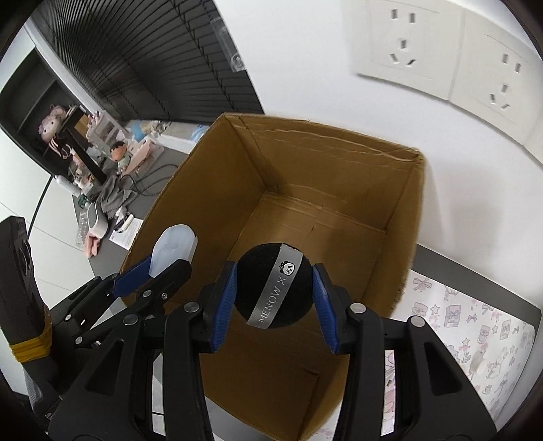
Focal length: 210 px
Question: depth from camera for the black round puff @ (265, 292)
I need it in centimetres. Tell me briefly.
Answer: Seen from the camera, the black round puff @ (265, 292) lies at a depth of 10.6 cm.

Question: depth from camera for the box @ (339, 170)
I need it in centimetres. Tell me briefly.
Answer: Seen from the camera, the box @ (339, 170) lies at a depth of 27.7 cm.

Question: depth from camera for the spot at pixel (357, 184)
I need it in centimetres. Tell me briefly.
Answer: Seen from the camera, the spot at pixel (357, 184) lies at a depth of 28.2 cm.

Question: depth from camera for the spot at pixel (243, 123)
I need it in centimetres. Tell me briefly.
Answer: Seen from the camera, the spot at pixel (243, 123) lies at a depth of 28.3 cm.

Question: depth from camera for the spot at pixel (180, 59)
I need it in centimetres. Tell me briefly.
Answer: Seen from the camera, the spot at pixel (180, 59) lies at a depth of 27.8 cm.

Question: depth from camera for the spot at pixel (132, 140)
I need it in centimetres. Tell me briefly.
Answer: Seen from the camera, the spot at pixel (132, 140) lies at a depth of 74.7 cm.

